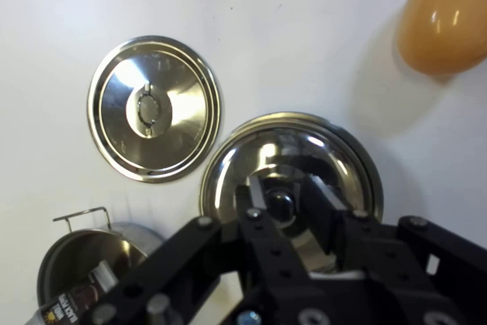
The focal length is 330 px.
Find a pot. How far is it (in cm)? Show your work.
Location: (73, 253)
Endpoints: (41, 264), (147, 228)
Apparent span = √((147 - 41)² + (264 - 228)²) = 112 px
True span ≈ 7.4 cm
Distance from the camera = focal length × true span / apparent span = 330 × 7.4 / 112 = 21.8 cm
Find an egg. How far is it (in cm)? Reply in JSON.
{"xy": [450, 36], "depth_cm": 14.2}
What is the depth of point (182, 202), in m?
0.236
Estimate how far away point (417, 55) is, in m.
0.156
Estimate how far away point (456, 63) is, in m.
0.149
